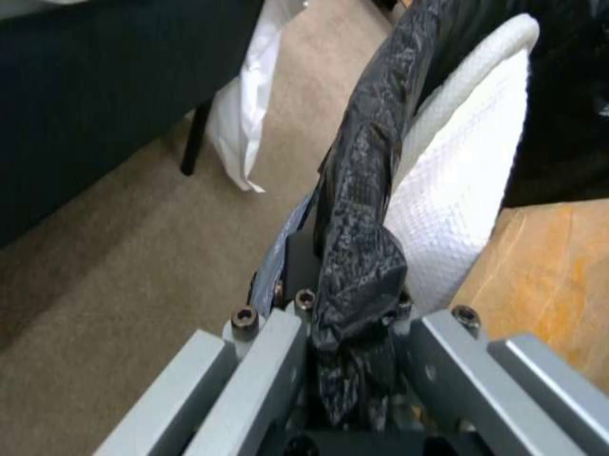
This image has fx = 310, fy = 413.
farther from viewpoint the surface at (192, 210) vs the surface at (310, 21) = The surface at (310, 21)
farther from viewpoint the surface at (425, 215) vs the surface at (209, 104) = The surface at (209, 104)
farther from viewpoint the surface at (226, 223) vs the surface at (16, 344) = The surface at (226, 223)
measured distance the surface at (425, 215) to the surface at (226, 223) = 531 mm
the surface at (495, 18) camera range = 129 mm
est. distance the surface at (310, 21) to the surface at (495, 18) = 1137 mm
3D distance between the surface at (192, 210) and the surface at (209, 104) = 154 mm
